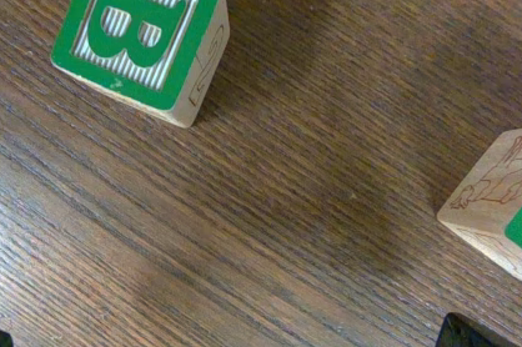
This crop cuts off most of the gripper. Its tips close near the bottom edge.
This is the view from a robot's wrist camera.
Q: Report the depth value at the block at (145, 29).
A: 8.7 cm
Q: What side-to-side motion aligns the claw with the block at (145, 29)?
A: 1.4 cm to the left
Q: Tell me whether the hand should shift up or down, as the wrist camera sees it, to point at the block at (145, 29).
A: Up
